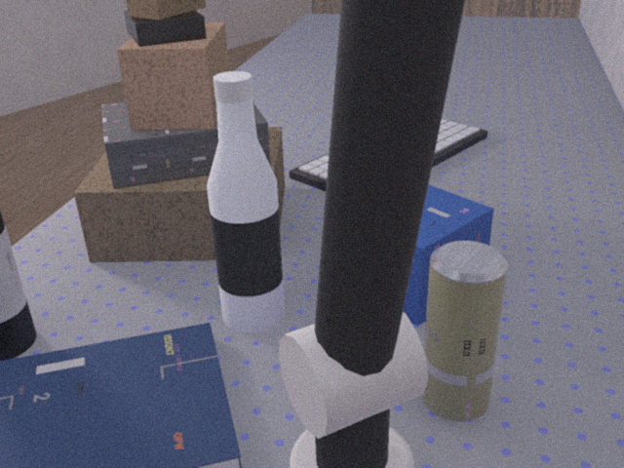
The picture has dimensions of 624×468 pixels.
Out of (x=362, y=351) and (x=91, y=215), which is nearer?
(x=362, y=351)

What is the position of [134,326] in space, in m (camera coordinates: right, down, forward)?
(-0.169, 0.087, 0.621)

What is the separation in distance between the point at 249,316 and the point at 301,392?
8.70 inches

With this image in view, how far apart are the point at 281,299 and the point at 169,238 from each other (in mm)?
167

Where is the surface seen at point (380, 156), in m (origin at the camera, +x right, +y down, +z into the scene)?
(0.029, -0.032, 0.275)

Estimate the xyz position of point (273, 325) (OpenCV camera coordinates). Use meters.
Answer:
(-0.036, 0.085, 0.613)

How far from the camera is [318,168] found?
2.922ft

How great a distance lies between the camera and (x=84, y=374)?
536 mm

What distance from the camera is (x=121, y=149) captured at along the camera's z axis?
0.669 metres

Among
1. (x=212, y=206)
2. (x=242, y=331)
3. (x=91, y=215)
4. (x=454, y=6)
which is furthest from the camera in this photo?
(x=91, y=215)

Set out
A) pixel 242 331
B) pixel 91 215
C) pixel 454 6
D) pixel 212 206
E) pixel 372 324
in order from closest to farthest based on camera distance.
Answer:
pixel 454 6 → pixel 372 324 → pixel 212 206 → pixel 242 331 → pixel 91 215

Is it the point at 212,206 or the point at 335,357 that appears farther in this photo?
the point at 212,206

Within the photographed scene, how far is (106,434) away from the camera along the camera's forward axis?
18.85 inches

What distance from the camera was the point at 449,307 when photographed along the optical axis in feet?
1.481

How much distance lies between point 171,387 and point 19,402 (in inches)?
4.58

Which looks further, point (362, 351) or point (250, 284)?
point (250, 284)

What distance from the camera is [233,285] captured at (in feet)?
1.917

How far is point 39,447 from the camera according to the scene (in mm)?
470

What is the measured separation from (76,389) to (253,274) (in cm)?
17.1

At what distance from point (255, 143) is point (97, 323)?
241 mm

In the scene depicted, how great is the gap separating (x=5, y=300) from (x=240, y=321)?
0.663 ft

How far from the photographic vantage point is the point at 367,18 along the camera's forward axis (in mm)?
243

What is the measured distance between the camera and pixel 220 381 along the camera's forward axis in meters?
0.524
